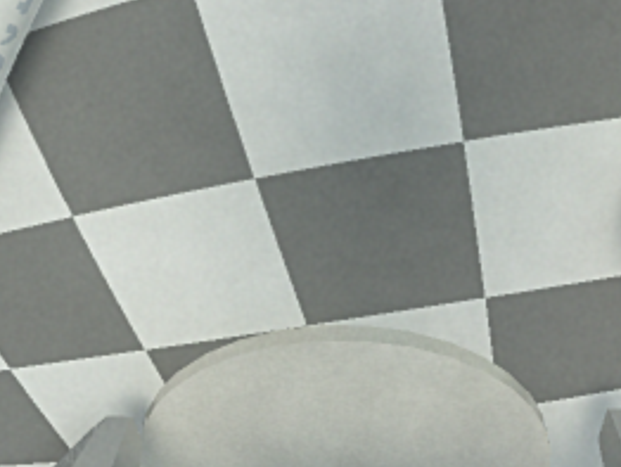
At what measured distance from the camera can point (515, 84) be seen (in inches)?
4.08

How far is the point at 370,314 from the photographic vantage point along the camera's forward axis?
0.436 ft

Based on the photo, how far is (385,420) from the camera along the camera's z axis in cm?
14.5

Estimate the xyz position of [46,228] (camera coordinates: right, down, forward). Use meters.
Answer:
(-0.046, -0.001, 0.124)

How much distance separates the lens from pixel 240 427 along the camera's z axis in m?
0.15

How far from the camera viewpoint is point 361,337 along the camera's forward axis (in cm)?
13.2

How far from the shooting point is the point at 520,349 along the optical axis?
0.450 feet

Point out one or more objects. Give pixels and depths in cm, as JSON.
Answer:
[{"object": "coaster", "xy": [344, 449], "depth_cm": 15.2}]

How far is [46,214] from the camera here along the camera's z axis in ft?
0.40

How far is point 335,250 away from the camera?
0.408 ft
